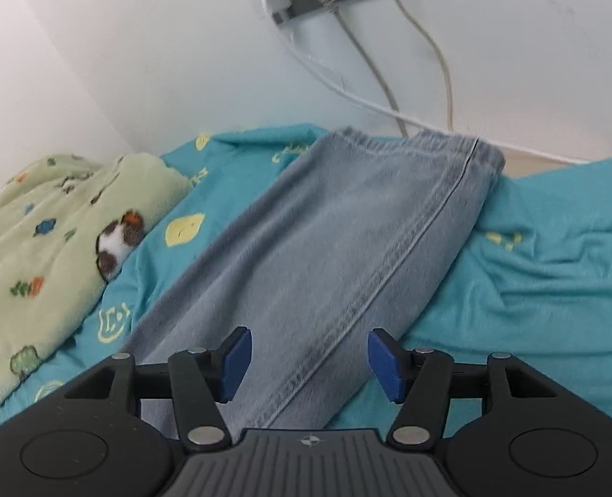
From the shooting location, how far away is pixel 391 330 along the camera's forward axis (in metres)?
0.194

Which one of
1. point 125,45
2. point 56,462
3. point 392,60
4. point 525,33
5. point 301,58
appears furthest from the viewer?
point 125,45

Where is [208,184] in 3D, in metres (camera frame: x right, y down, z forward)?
(-0.147, -0.096, 0.509)

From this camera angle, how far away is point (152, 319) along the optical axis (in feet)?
0.823

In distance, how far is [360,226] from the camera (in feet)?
0.762

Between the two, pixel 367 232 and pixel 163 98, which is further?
pixel 163 98

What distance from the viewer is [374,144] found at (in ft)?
0.993

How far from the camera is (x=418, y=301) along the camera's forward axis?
19.8cm

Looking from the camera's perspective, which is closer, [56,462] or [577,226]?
[56,462]

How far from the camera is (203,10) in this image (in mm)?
432

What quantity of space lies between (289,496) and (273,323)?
0.600 ft

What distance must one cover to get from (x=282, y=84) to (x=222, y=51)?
12.3 cm

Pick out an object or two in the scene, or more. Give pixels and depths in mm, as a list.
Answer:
- teal sheet [569, 263]: 172 mm

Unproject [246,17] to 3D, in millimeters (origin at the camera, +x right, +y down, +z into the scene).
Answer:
(-86, -325, 409)

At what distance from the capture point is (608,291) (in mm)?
148

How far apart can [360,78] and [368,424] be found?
38.6 centimetres

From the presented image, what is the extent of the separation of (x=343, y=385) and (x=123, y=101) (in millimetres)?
990

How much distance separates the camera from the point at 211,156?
0.649 metres
